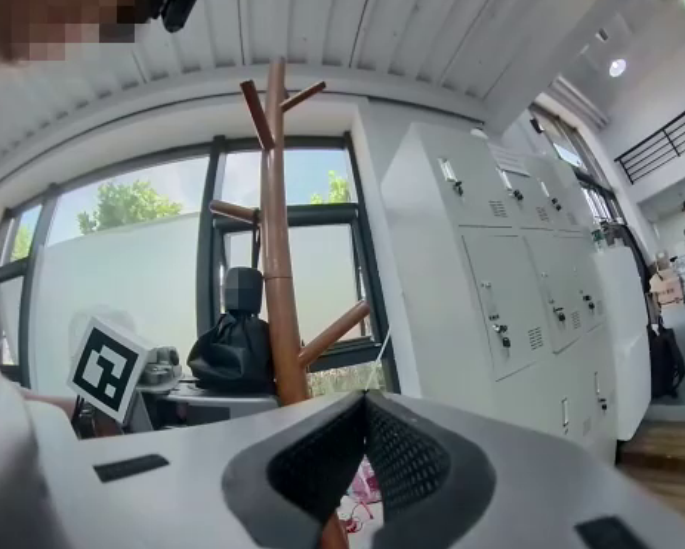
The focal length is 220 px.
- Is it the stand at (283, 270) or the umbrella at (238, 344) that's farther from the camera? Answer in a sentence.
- The stand, it's more distant.
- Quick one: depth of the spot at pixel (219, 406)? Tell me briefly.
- Approximately 15.6 centimetres.
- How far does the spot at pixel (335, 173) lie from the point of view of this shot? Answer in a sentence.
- I'd estimate 150.6 centimetres.
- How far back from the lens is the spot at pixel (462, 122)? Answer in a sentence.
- The camera is 149.0 centimetres from the spot at pixel (462, 122).
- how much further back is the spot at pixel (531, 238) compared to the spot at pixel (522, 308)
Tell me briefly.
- Just about 8.6 centimetres.
